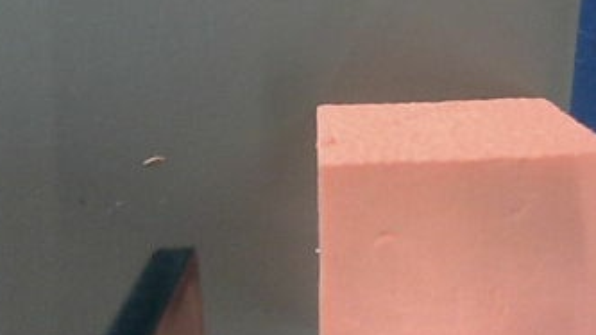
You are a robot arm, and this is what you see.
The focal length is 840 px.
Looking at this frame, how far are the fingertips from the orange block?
Approximately 0.5 centimetres
